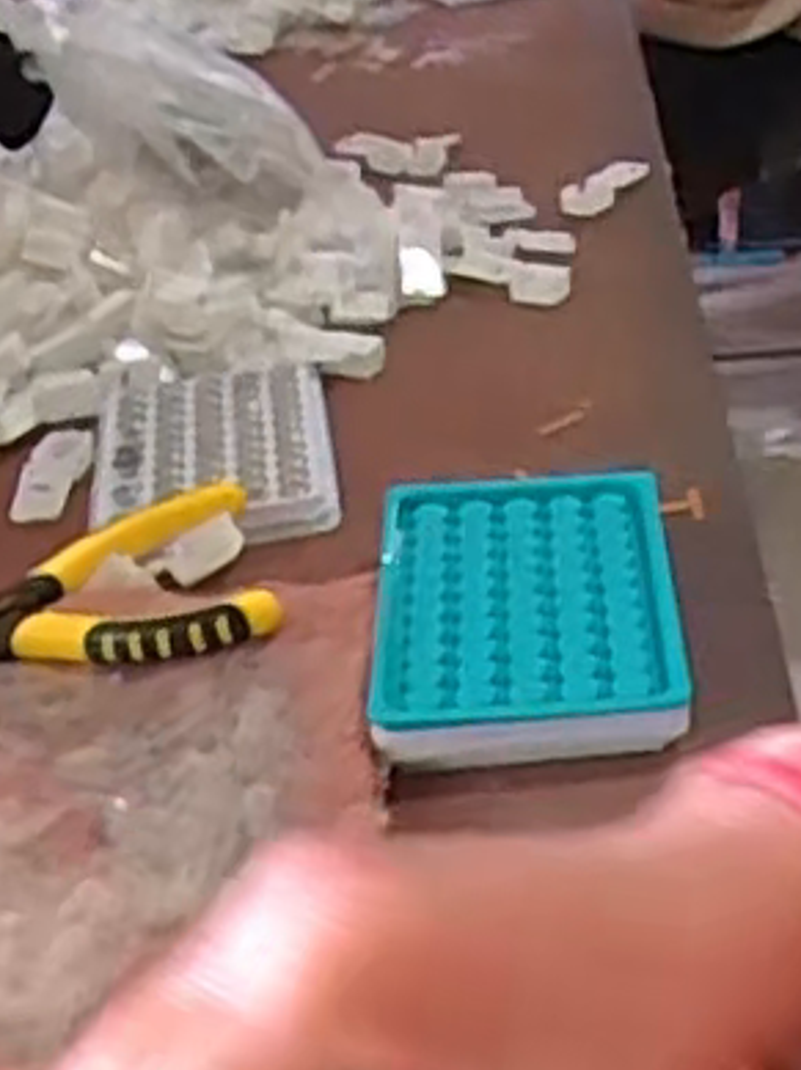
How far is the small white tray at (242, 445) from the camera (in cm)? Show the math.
Endpoints: (94, 461), (336, 459)
True span ~ 9.7 cm
Span in pixels = sqrt((336 - 94)**2 + (461 - 459)**2) = 242 px
Focal length ~ 1660 px
Depth = focal length * true span / span in pixels = 1660 * 9.7 / 242 = 66.5 cm
